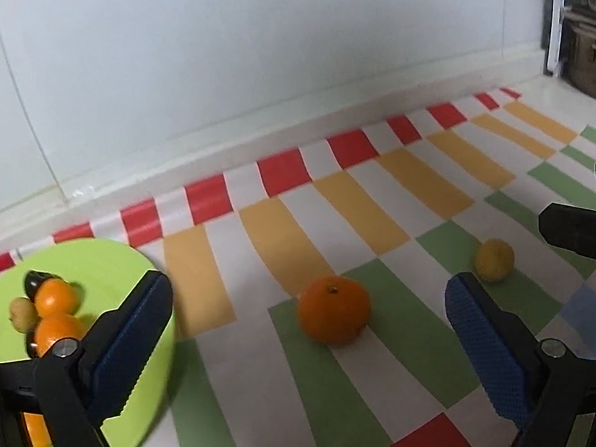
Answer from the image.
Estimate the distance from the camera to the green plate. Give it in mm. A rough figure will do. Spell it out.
two hundred twenty-nine millimetres
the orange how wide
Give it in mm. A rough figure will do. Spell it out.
forty-two millimetres
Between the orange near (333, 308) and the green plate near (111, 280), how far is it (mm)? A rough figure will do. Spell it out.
one hundred sixty-nine millimetres
